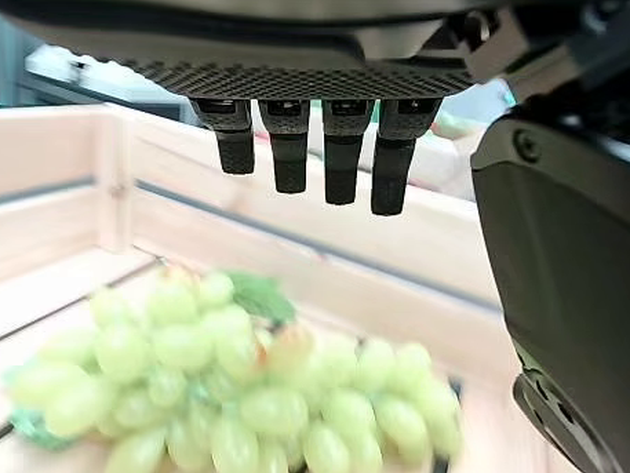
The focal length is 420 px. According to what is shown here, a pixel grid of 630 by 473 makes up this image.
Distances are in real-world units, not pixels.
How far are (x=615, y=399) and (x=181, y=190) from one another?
0.35m

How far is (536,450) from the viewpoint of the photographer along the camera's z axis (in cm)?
25.1

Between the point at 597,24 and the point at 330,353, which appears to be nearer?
the point at 597,24

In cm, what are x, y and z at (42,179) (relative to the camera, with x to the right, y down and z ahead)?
(-21.0, -4.4, 31.6)

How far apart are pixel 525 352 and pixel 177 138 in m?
0.33

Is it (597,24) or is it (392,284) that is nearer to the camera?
(597,24)

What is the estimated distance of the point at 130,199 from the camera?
38.5 centimetres

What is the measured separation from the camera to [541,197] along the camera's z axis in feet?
0.21

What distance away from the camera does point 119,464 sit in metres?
0.19

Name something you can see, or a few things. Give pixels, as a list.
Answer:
- grapes [248, 396]

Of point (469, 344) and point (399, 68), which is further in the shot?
point (469, 344)

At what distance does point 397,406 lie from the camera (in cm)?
22.8

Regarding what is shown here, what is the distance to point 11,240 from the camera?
30.1 centimetres

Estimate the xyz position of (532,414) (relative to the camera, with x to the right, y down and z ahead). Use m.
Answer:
(0.051, 0.042, 0.100)

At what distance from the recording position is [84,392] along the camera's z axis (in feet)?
0.63

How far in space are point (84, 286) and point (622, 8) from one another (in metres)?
0.35

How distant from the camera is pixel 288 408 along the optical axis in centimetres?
20.0

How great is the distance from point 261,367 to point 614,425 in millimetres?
159
